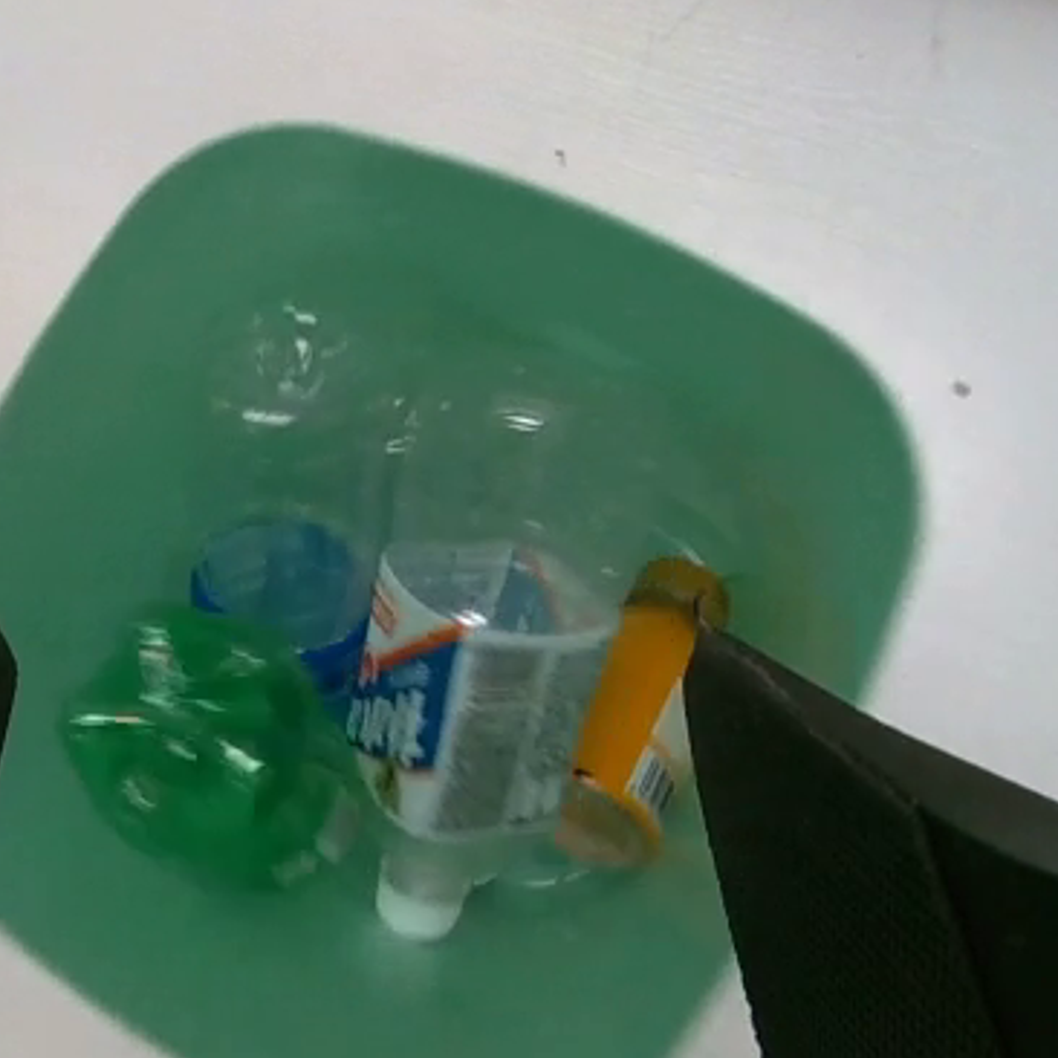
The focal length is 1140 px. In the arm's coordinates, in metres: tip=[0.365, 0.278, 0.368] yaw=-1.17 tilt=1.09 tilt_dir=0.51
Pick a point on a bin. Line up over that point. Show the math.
Bin: pixel (137, 388)
Spot straight below the gripper: (498, 697)
Gap right in the image ≈ -0.098 m
Gap up in the image ≈ 0.085 m
Image right, in the arm's axes = (cos(yaw), sin(yaw)) = (cos(-1.17), sin(-1.17)) = (0.390, -0.921)
Image up, in the arm's axes = (-sin(yaw), cos(yaw)) = (0.921, 0.390)
Move = gap right × image right + gap up × image up = -0.098 × (0.390, -0.921) + 0.085 × (0.921, 0.390) = (0.040, 0.123) m
Goal = tip + move = (0.365, 0.278) + (0.040, 0.123) = (0.405, 0.401) m
Length of the move = √(0.040² + 0.123²) = 0.129 m
Already lined up (within 0.02 m)? 0.129 ≥ 0.02, so no
